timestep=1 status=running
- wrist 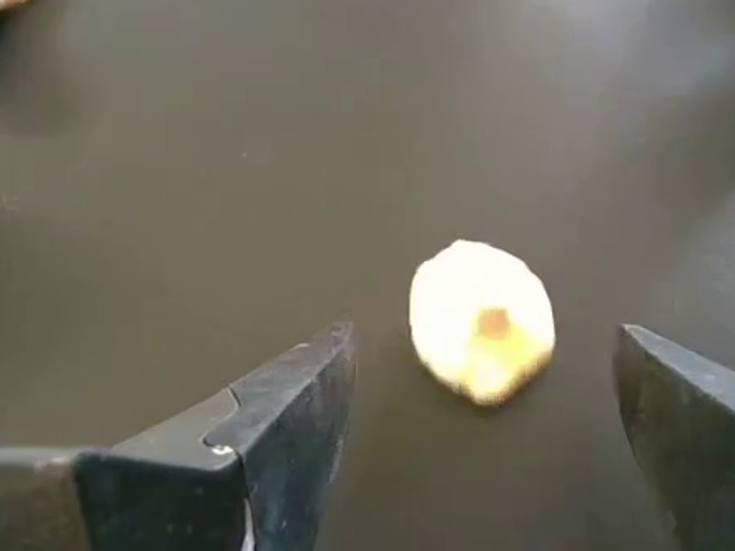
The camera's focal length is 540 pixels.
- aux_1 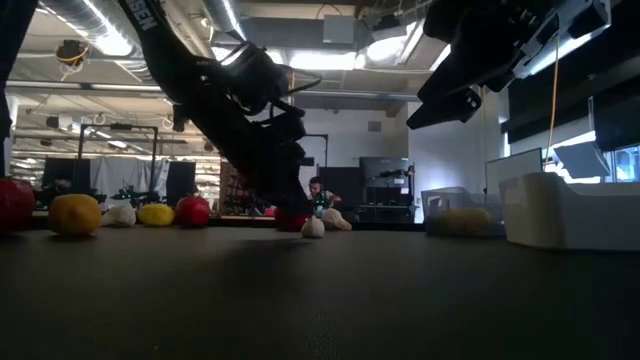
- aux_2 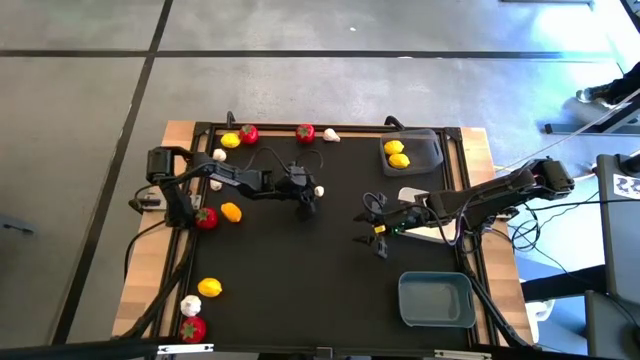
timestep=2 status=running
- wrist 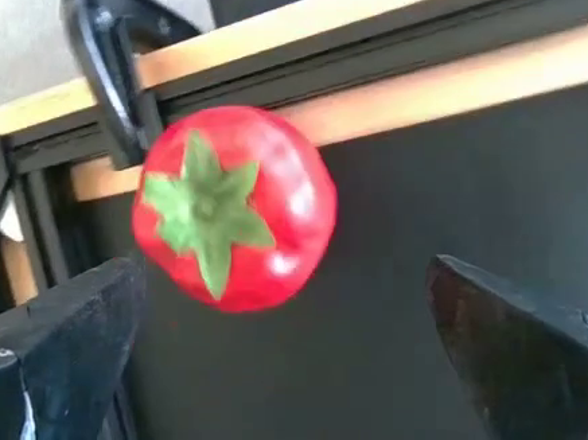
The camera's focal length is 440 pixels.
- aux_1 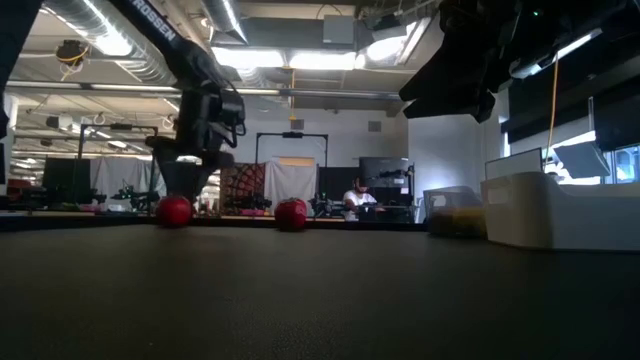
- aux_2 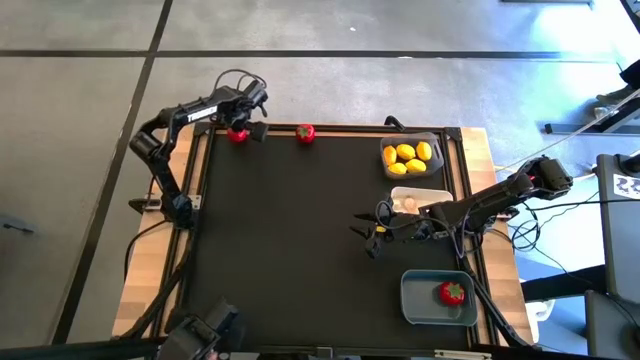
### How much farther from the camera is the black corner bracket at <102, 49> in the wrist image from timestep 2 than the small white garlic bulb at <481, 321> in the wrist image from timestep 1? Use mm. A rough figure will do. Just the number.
29

